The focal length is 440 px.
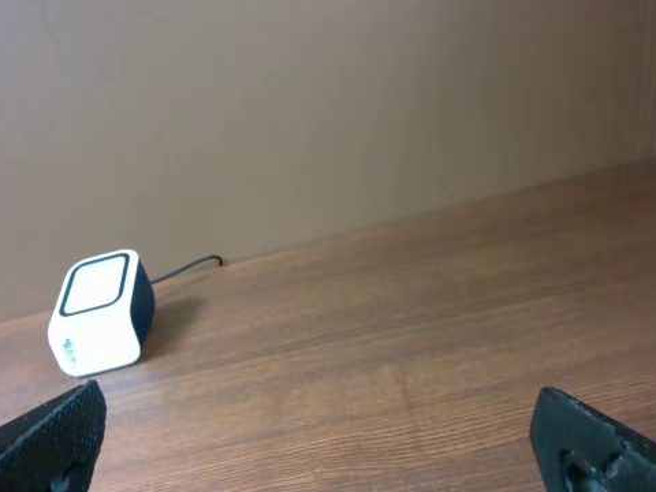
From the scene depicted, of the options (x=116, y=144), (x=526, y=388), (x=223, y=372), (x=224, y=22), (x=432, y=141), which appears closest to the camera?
(x=526, y=388)

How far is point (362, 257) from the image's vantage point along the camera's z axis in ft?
1.848

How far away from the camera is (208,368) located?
42.8cm

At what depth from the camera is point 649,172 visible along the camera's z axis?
600mm

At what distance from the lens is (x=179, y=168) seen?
22.55 inches

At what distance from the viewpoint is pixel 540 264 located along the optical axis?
46.4cm

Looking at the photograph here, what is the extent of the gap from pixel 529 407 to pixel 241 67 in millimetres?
464

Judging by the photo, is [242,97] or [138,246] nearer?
[242,97]

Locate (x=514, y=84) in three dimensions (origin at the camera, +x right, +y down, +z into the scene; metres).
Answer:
(0.241, -0.209, 0.574)

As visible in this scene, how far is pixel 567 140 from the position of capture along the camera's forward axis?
61.5cm

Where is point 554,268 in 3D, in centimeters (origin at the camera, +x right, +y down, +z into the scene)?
(22.8, 2.3, 45.1)

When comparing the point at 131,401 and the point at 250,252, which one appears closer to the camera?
the point at 131,401

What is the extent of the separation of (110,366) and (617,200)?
2.042 ft

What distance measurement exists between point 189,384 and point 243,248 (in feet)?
0.829

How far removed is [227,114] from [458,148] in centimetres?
30.8

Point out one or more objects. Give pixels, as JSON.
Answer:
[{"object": "cable", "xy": [186, 267]}]

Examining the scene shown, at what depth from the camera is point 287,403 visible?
1.190ft

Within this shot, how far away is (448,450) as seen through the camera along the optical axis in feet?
0.959
